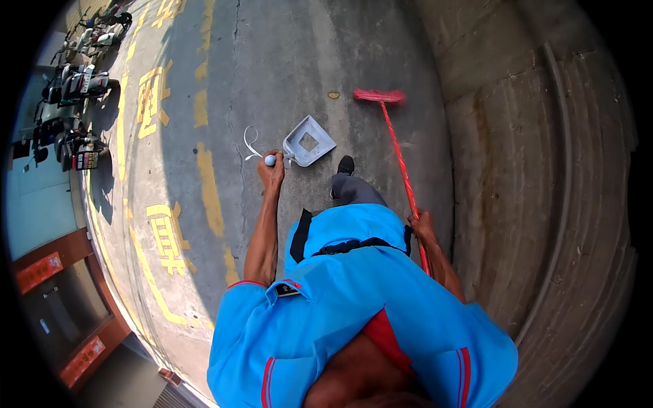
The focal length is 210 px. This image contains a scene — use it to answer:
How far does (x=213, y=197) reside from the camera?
134.4 centimetres

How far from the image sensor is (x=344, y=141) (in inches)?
51.37

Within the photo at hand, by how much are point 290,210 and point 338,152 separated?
491 millimetres

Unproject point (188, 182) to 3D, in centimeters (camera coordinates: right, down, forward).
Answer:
(-102.3, -12.6, 132.4)

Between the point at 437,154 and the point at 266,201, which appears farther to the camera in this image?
the point at 437,154

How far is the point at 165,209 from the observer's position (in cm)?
138.6

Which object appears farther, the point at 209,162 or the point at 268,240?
the point at 209,162

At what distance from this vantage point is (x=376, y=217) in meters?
0.543

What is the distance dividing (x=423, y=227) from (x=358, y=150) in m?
0.864

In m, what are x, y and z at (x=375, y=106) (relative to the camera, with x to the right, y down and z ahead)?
(0.331, -0.614, 1.263)

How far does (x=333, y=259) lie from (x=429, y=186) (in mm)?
1207

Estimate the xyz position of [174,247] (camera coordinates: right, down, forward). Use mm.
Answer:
(-1288, 409, 1412)

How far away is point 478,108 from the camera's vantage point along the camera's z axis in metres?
0.873

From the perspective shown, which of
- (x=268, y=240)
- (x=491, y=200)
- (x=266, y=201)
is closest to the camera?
(x=268, y=240)

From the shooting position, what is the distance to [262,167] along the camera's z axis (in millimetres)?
541

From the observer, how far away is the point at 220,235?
4.516 ft

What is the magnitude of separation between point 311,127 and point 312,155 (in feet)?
0.614

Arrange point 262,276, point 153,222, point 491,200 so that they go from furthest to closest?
point 153,222
point 491,200
point 262,276

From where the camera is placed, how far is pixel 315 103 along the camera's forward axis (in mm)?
1277

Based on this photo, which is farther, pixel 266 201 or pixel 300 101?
pixel 300 101

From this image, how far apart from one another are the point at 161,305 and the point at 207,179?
63.32 inches

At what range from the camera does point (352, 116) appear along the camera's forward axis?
1287mm

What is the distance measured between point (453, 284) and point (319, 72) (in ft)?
4.528
